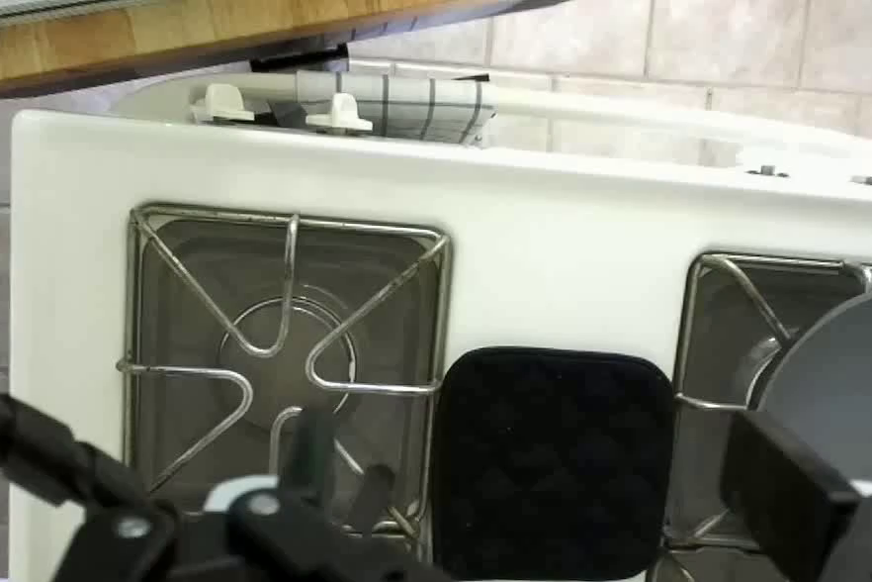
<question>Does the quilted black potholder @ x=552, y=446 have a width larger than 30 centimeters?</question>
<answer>No</answer>
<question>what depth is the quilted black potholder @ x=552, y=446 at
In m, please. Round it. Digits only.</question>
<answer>0.51</answer>
